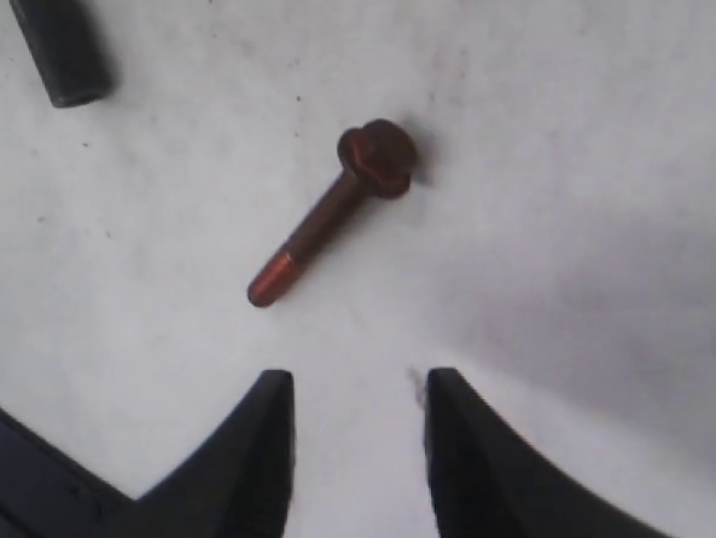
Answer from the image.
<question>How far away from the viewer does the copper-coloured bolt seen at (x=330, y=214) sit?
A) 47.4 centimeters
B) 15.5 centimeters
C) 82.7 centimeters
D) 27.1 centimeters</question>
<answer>B) 15.5 centimeters</answer>
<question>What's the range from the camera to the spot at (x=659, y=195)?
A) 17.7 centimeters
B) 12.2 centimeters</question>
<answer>B) 12.2 centimeters</answer>
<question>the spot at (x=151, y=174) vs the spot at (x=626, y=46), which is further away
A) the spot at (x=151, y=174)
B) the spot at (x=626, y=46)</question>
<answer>A) the spot at (x=151, y=174)</answer>
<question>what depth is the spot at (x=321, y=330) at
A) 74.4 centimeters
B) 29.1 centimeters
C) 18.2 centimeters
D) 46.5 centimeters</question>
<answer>C) 18.2 centimeters</answer>
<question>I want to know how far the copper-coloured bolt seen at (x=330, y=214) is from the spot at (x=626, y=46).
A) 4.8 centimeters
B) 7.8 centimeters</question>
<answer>B) 7.8 centimeters</answer>
